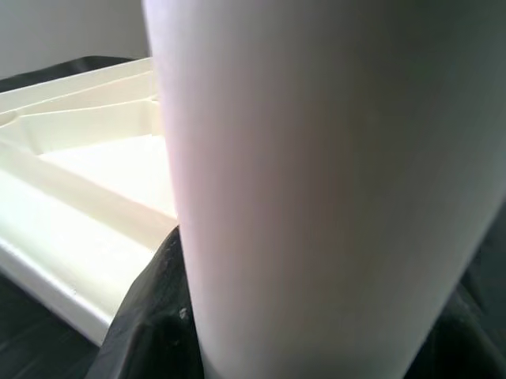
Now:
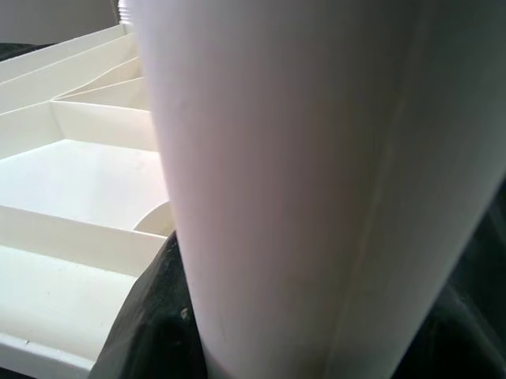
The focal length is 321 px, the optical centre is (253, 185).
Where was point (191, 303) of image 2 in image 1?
moved
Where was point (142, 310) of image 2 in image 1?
on the gripper
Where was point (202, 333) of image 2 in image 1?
moved
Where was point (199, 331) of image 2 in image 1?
moved
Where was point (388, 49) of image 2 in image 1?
out of view
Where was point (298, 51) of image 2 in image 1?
out of view
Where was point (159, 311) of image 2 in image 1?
on the gripper
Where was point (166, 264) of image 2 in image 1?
on the gripper
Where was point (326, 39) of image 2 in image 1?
out of view
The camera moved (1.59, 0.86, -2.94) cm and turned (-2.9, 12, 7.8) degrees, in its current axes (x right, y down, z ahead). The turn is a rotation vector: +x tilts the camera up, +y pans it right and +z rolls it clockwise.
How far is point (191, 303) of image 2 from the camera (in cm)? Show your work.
Match in image 1: it moved, so can't triangulate
Depth ≈ 6.0 cm
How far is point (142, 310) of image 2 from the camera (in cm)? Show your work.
Match in image 1: it moves with the camera, so can't triangulate
Depth ≈ 5.8 cm
